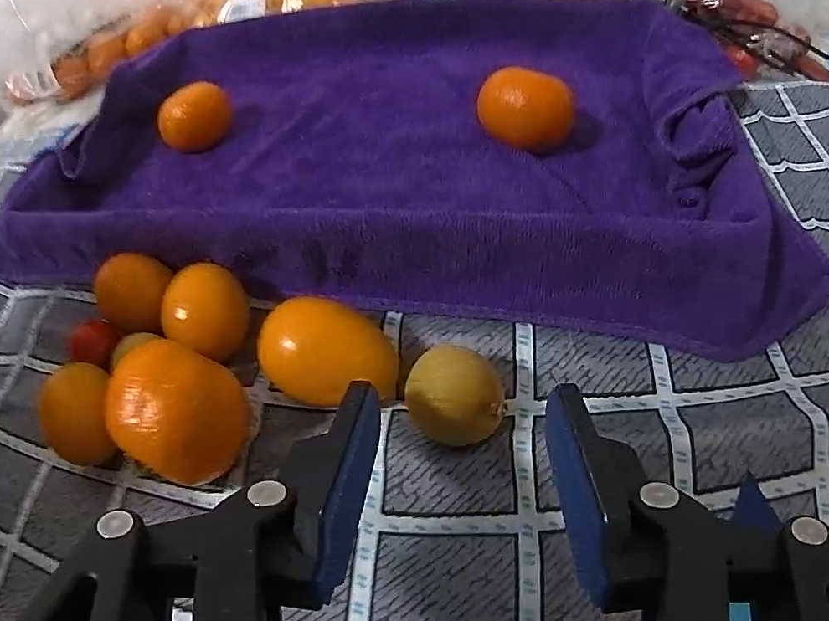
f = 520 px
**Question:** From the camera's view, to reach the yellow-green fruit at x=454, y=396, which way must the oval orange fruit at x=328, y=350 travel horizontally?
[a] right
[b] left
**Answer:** a

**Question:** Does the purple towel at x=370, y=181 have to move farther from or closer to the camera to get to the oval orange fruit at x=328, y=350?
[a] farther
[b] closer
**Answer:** b

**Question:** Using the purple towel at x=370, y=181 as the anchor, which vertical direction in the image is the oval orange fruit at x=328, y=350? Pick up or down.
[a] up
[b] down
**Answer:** b

